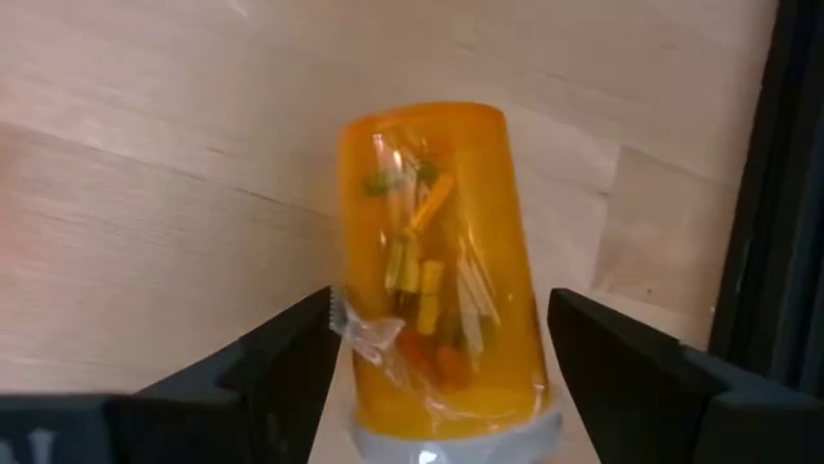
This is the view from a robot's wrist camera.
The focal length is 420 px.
1. In the picture from the camera on the wrist, what's the up/down difference between the yellow bottle at <433, 231> and the gripper's direction line? Measure in inches.
Up 1.0 in.
2. Side offset from my fingertips to the yellow bottle at <433, 231>? Measure in inches.
Left 0.2 in.
